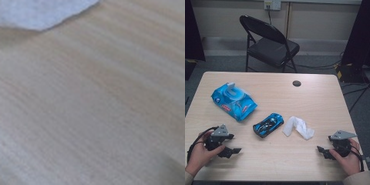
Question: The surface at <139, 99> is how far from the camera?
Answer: Estimated at 124 mm.

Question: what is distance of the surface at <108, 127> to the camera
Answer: 116 mm.

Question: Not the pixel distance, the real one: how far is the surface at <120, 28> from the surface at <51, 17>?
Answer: About 26 mm.

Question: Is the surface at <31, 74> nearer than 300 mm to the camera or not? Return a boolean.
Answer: true

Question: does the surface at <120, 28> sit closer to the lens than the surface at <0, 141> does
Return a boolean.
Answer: false

